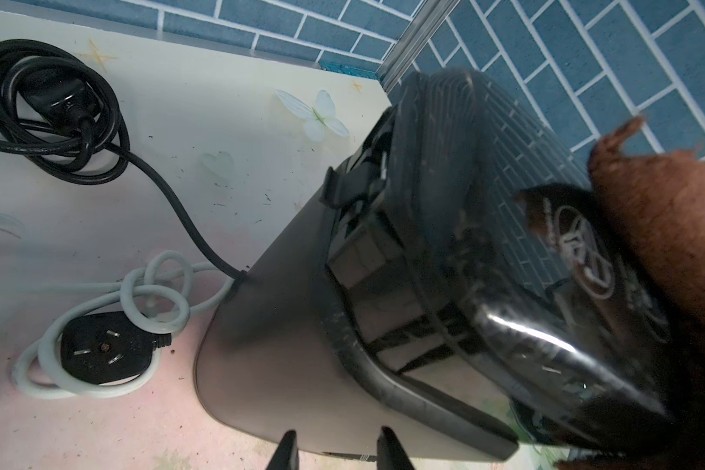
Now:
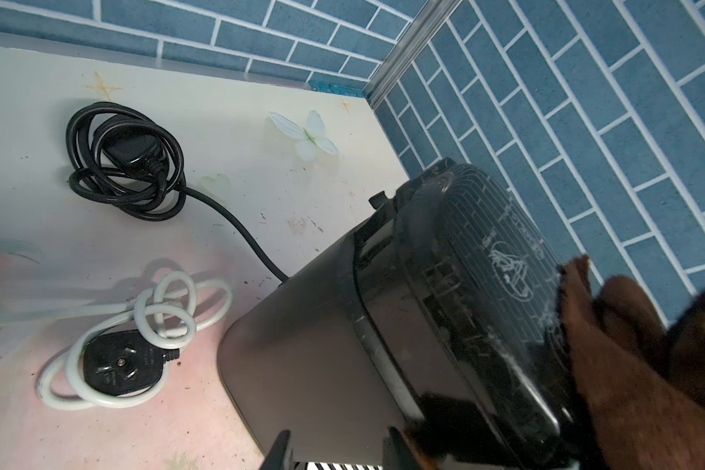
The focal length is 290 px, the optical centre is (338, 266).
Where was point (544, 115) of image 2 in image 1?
[574, 92]
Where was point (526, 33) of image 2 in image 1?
[555, 1]
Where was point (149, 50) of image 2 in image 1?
[149, 21]
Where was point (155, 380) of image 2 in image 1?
[143, 368]
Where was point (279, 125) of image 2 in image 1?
[286, 104]
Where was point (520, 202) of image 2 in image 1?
hidden
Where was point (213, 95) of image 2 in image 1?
[216, 70]
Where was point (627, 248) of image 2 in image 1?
hidden
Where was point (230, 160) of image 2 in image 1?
[233, 138]
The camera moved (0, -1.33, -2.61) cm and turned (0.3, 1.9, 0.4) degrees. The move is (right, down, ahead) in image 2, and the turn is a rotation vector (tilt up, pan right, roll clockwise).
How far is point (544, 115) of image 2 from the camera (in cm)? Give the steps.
In image 1: (574, 92)
Lens distortion: small, but non-square pixels can throw off triangulation
Estimated depth: about 45.3 cm
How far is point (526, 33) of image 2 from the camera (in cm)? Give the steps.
In image 1: (555, 1)
Lens distortion: small, but non-square pixels can throw off triangulation
Estimated depth: about 44.1 cm
